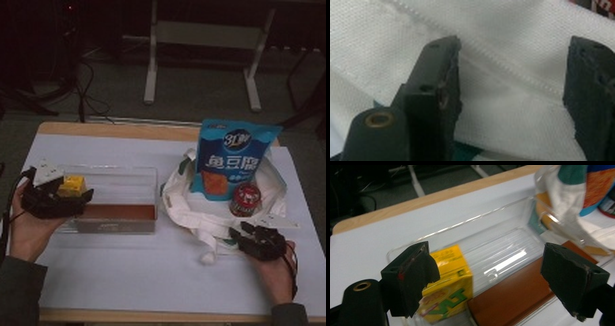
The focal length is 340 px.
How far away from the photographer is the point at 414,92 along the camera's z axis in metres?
0.07

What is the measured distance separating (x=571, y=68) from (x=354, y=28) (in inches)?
2.45

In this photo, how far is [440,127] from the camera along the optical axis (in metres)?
0.07

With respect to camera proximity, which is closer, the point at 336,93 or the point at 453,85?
the point at 453,85

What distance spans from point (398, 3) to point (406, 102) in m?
0.04

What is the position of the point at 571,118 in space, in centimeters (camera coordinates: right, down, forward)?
(2.8, 1.0, 9.4)

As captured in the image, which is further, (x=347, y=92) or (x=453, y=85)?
(x=347, y=92)

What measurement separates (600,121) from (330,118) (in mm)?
89

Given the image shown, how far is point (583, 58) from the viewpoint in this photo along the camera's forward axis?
0.08 m

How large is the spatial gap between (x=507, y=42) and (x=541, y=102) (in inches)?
0.78

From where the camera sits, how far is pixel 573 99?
0.291 feet

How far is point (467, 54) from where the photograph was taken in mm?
97

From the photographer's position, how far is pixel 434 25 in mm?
96

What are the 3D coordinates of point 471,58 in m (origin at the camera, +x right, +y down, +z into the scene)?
(0.000, -0.007, 0.098)

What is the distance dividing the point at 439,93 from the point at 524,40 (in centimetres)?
3.6

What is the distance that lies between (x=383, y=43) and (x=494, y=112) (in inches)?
1.47

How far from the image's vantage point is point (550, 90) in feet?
0.32

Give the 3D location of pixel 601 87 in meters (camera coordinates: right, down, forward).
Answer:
(0.028, 0.001, 0.073)

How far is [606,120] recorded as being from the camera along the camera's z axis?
0.07 meters

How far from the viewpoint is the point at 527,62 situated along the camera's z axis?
0.319 ft
